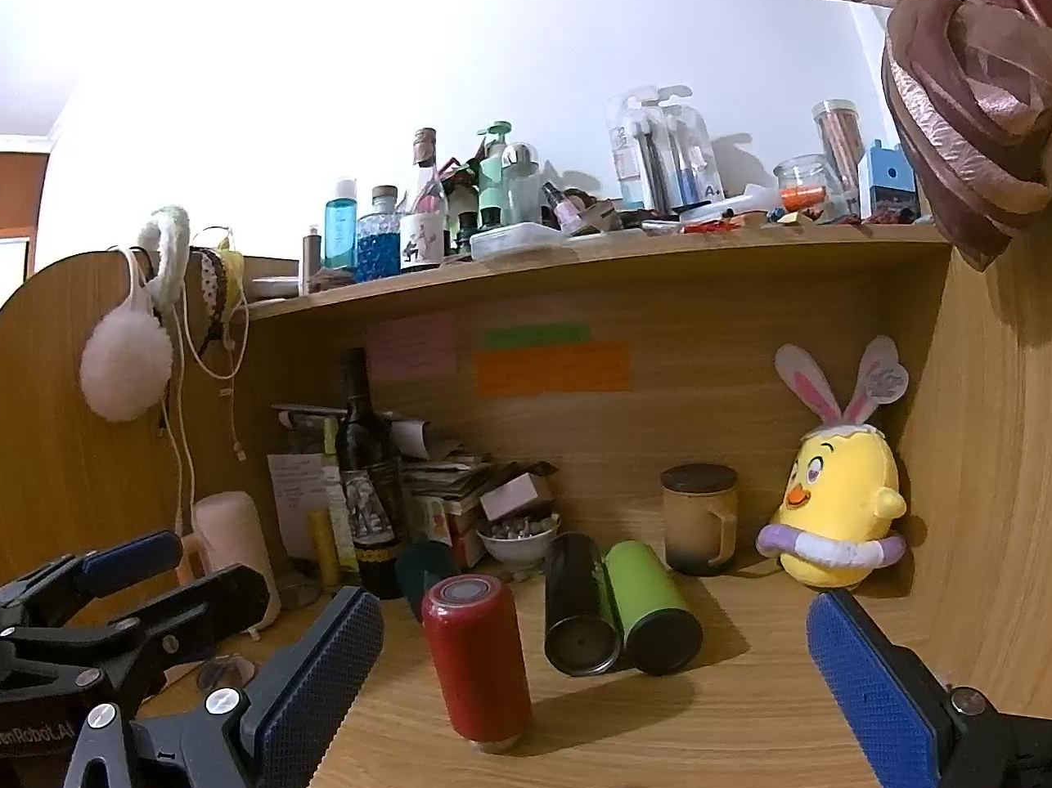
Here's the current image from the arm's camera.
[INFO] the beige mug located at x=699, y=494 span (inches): 5
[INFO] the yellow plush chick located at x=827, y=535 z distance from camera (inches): 18
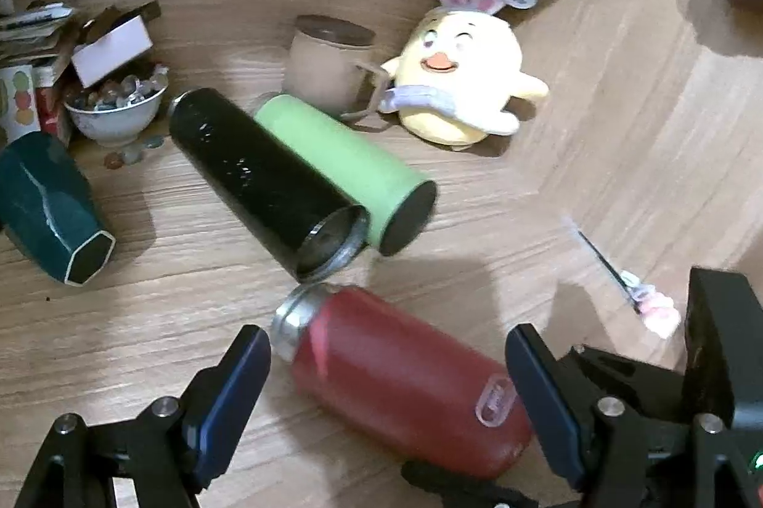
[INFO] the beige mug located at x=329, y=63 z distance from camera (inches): 14
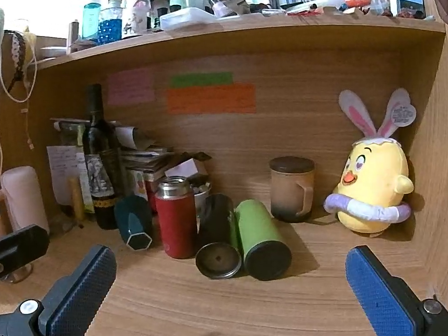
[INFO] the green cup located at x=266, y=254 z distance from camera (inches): 14
